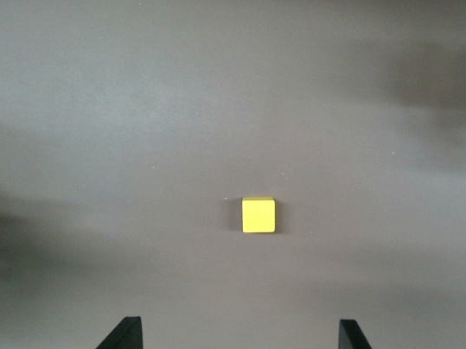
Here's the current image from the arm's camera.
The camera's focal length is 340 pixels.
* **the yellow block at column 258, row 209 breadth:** 4.9 cm
